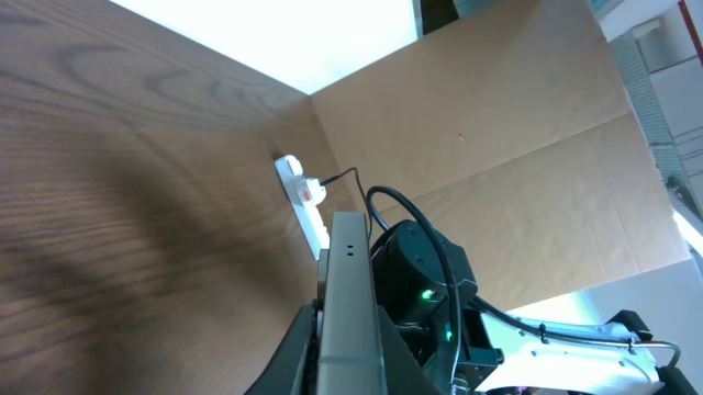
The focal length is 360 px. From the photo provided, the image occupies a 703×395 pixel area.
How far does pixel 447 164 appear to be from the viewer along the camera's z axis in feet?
3.309

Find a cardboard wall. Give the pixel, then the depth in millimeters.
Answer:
(494, 132), 971 millimeters

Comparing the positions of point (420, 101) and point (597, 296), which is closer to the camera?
point (420, 101)

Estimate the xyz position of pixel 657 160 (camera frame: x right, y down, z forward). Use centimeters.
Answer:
(242.4, -29.8, 282.6)

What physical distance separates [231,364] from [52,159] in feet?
0.834

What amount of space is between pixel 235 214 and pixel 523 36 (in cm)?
87.7

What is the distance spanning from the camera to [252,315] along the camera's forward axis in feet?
1.447

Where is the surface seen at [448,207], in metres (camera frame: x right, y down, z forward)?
(0.269, 0.028, 1.019)

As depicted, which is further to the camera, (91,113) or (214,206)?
(214,206)

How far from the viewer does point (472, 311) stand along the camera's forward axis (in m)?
0.316

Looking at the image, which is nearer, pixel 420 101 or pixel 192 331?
pixel 192 331

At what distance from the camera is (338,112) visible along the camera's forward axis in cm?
107.5

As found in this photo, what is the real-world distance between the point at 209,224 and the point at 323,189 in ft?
0.937

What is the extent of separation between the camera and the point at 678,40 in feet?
8.823

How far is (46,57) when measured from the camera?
311mm

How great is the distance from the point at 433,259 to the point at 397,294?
0.034 metres

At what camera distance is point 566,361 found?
0.309 meters

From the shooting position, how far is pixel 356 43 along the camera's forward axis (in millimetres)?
868
